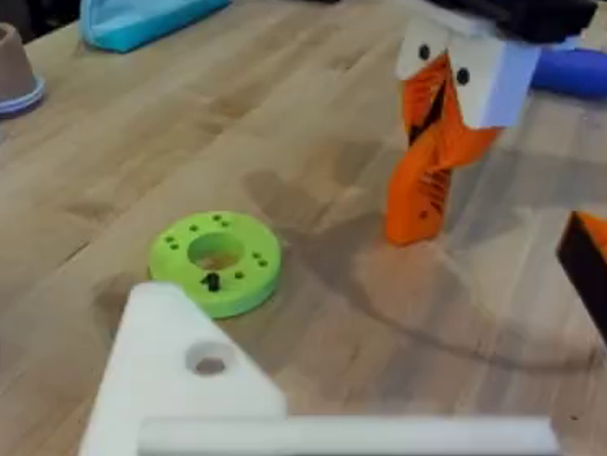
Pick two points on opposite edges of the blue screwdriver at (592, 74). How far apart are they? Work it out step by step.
Physical size ≈ 4.7 cm
Edge pixels: (592, 49), (592, 98)
Apparent size = 98 − 49 = 49 px
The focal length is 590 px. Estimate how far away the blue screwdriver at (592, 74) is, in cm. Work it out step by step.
Distance from the camera = focal length × physical size / apparent size = 590 × 4.7 / 49 = 56.6 cm
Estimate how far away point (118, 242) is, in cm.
43.3
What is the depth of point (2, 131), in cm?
55.2
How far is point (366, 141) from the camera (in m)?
0.540
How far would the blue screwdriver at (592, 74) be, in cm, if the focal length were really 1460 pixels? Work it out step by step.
Distance from the camera = focal length × physical size / apparent size = 1460 × 4.7 / 49 = 140.0 cm
